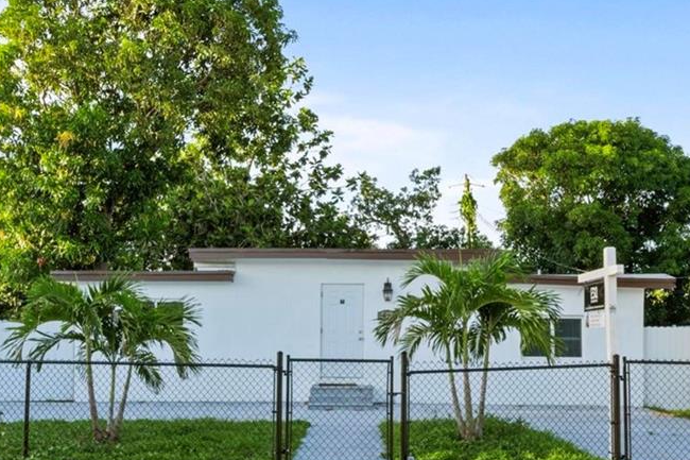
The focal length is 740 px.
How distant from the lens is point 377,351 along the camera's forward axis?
14.9 m

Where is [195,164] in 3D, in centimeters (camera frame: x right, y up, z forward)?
(-463, 195, 2320)

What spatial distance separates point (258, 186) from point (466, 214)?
675 cm

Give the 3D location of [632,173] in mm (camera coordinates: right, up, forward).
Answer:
(9840, 1827, 26211)

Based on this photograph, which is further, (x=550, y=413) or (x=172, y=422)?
(x=550, y=413)

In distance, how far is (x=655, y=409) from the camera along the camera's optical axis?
15.1 meters

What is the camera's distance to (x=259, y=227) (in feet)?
79.4

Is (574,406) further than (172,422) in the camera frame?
Yes

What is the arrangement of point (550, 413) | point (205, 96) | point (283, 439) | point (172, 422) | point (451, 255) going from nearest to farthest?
point (283, 439), point (172, 422), point (550, 413), point (451, 255), point (205, 96)

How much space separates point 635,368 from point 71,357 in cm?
1200

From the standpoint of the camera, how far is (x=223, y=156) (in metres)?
23.6

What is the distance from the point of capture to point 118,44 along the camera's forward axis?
2123cm

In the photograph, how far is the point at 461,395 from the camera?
562 inches

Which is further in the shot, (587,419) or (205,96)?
(205,96)

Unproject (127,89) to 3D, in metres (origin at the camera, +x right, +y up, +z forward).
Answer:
(-6.02, 3.78, 20.90)

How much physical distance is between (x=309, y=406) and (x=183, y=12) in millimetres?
12698

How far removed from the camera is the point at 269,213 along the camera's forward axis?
79.8ft

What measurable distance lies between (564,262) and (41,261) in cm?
1664

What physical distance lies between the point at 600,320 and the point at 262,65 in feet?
48.6

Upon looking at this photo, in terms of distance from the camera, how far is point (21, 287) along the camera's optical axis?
18171 millimetres

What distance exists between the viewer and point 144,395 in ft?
46.7

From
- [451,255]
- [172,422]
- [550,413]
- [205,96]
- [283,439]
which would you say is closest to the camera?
[283,439]

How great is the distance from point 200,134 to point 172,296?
887 centimetres
